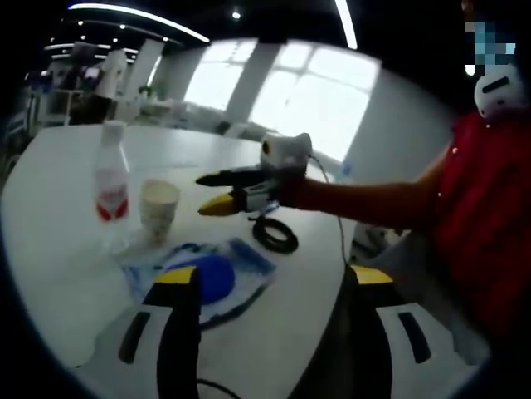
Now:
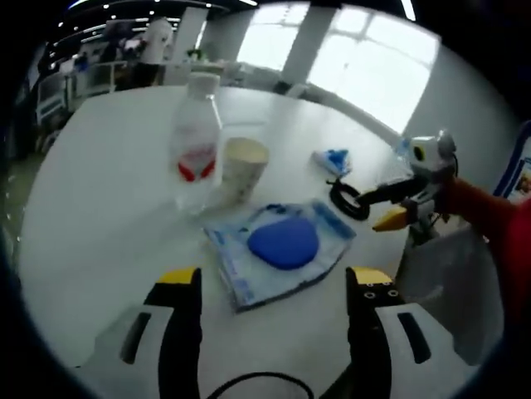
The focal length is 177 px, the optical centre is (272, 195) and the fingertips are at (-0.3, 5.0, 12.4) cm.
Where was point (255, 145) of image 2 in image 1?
[167, 186]
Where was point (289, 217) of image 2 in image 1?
[205, 255]
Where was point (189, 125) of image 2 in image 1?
[103, 169]
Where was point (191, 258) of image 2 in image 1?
[114, 292]
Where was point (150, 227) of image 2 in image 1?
[82, 261]
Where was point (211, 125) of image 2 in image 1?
[121, 168]
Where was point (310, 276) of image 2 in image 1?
[224, 310]
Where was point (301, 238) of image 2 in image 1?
[216, 274]
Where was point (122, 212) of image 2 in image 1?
[61, 246]
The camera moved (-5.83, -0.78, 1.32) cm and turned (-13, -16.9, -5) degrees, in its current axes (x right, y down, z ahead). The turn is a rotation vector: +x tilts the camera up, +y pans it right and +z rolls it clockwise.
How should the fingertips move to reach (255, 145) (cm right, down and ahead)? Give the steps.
Match in image 1: (167, 186)
Lens distortion: too large to triangulate
Depth by eye ≈ 26.4 cm
Right of the camera ≈ -2.6 cm
Down from the camera ≈ -7.7 cm
Offset = (right, down, depth) − fingertips = (-2.6, -7.7, 26.4) − (-0.3, 5.0, 12.4) = (-2.3, -12.7, 14.0) cm
Between the fingers? no
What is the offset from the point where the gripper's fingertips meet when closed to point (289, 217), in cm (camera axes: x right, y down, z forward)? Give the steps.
Match in image 1: (205, 255)
Lens distortion: too large to triangulate
Depth by eye ≈ 27.3 cm
Right of the camera = (x − centre x) × depth / focal length = (289 − 272) × 27.3 / 177 = 2.6 cm
Down from the camera = (y − centre y) × depth / focal length = (217 − 195) × 27.3 / 177 = 3.4 cm
Offset = (right, down, depth) − fingertips = (2.6, 3.4, 27.3) − (-0.3, 5.0, 12.4) = (2.9, -1.6, 14.9) cm
Between the fingers? no
